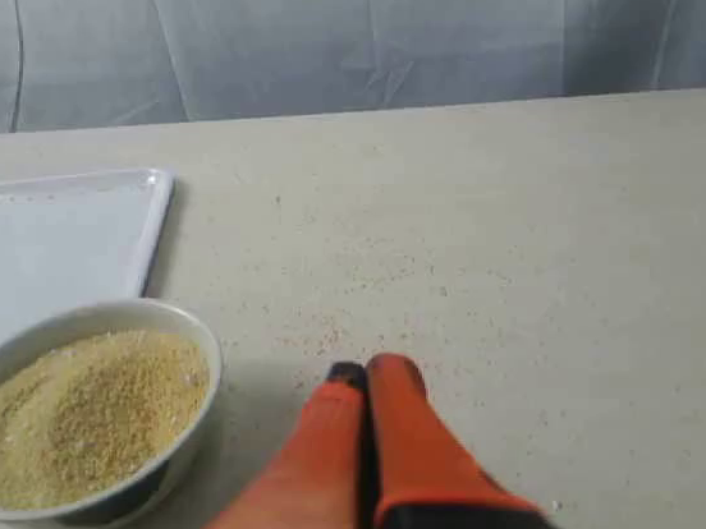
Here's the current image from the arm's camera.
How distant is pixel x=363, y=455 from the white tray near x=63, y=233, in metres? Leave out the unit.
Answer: 0.469
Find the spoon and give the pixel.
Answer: not visible
